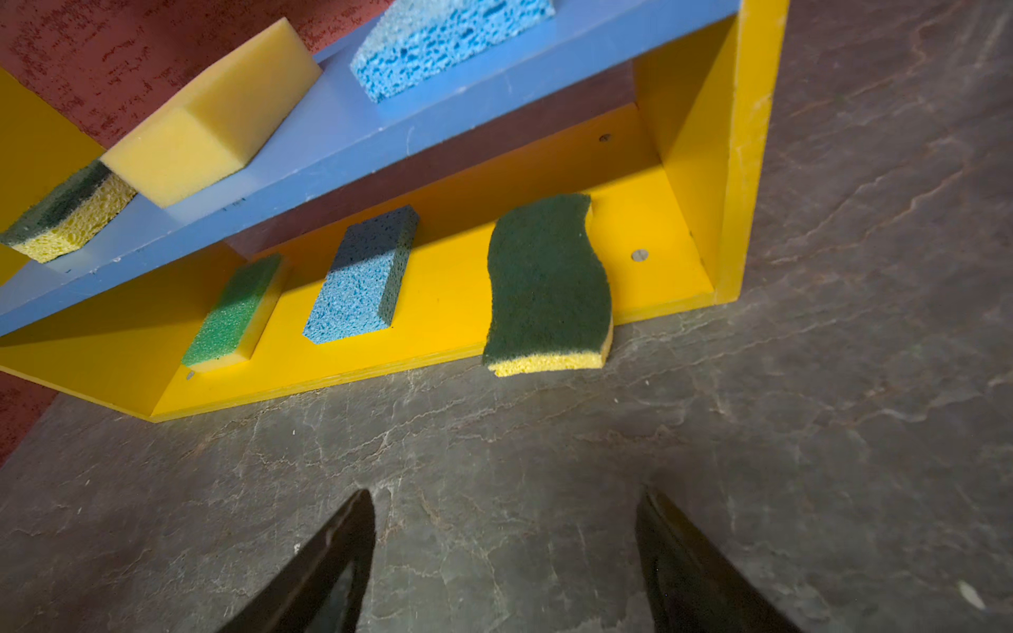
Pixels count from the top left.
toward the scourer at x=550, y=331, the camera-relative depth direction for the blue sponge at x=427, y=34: farther
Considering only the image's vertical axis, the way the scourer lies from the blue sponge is down.
